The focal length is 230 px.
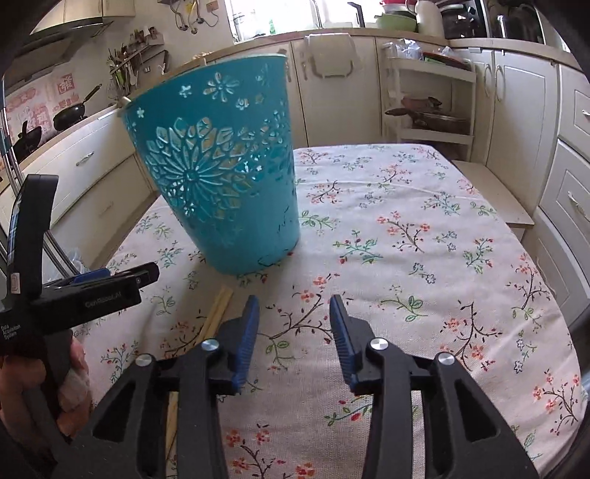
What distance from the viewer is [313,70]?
30.74 inches

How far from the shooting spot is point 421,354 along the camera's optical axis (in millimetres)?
121

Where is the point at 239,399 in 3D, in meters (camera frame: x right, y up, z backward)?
(-0.036, -0.098, -0.120)

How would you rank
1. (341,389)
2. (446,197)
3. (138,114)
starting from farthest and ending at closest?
(446,197)
(341,389)
(138,114)

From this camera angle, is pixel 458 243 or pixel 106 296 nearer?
pixel 106 296

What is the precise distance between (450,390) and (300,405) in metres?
0.094

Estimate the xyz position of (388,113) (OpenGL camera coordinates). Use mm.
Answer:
(319, 461, -634)

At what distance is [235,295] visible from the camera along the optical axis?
0.608 feet

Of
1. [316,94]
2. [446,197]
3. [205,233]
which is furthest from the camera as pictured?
[316,94]

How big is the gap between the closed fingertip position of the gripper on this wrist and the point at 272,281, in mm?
66

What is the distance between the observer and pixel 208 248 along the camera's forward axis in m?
0.183

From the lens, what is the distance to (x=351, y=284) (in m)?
0.176

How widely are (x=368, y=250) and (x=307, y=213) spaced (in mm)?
86

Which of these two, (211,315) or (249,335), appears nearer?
(249,335)

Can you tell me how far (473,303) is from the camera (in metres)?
0.135

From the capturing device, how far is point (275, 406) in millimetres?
115

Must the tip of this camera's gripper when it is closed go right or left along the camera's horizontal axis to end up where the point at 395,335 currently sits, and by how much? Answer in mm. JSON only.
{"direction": "right", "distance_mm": 67}

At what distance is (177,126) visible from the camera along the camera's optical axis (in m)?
0.101

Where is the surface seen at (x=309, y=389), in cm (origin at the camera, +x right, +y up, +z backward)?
(0.8, -8.8, -12.1)

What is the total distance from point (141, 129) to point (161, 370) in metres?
0.129

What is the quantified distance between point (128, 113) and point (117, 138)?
55.31 inches

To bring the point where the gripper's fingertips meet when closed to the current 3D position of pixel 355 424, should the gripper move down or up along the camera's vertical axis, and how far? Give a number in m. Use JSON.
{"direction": "down", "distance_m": 0.066}

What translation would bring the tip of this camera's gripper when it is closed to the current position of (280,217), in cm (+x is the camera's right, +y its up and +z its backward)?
(-1.3, 6.1, -5.2)

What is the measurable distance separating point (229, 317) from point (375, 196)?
0.207 meters

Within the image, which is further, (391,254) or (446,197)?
(446,197)

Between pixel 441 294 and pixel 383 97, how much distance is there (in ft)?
3.399

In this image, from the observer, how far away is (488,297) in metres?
0.134
